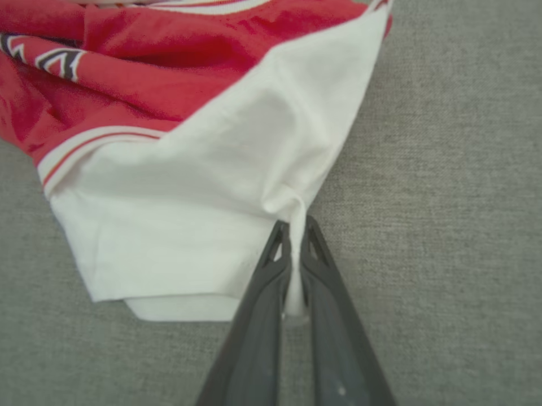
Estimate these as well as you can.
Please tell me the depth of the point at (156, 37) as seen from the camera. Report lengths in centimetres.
13.4 cm
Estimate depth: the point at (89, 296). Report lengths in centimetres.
12.0 cm
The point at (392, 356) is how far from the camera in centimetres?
8.9 cm
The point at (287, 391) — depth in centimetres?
9.2 cm
